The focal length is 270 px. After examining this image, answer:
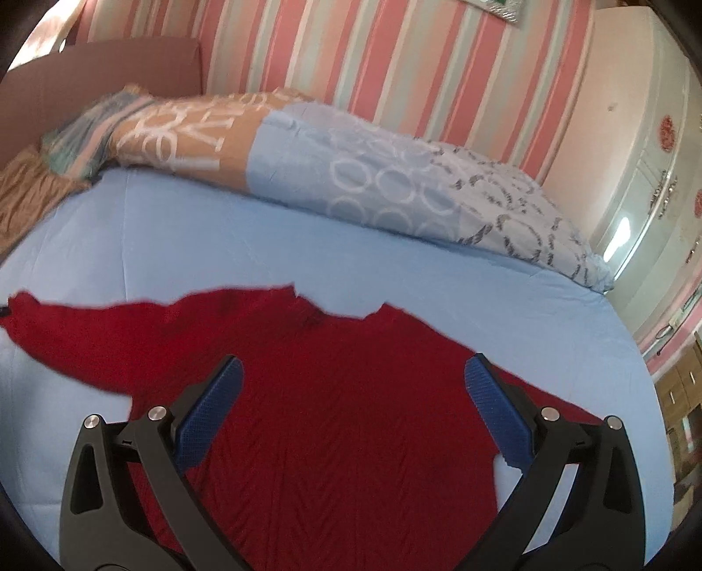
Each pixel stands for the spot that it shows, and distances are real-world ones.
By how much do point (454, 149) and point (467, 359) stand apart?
104.8cm

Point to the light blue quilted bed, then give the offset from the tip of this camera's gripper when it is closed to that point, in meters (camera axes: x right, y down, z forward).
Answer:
(395,281), offset (0.075, -0.036, 0.343)

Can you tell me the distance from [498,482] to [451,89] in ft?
5.16

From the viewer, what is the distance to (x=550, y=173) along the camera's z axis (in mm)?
1226

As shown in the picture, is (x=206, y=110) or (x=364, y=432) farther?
(x=206, y=110)

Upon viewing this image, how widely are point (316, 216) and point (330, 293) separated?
0.759ft

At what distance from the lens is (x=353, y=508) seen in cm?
19.0

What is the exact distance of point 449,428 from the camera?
0.899 ft

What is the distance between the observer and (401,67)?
1.07 meters

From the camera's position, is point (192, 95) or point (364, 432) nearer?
point (364, 432)

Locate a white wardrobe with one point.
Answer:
(650, 153)

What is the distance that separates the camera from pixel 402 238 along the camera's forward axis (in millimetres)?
589

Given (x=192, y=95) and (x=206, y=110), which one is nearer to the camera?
(x=206, y=110)

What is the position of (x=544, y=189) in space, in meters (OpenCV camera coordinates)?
(1.187, -0.568, 1.286)

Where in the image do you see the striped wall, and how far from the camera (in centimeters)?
(395,58), 103.3 centimeters

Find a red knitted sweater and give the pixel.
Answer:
(333,395)

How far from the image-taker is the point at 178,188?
0.55 meters

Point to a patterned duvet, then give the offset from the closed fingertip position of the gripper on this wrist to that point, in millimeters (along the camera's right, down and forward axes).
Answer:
(351,175), offset (-1, -261, 418)

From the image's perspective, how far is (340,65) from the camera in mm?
1089

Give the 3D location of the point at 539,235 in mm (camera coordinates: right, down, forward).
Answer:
(520, -127, 612)

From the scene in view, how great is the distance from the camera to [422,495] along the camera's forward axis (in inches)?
8.22

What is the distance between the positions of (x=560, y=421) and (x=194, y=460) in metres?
0.12
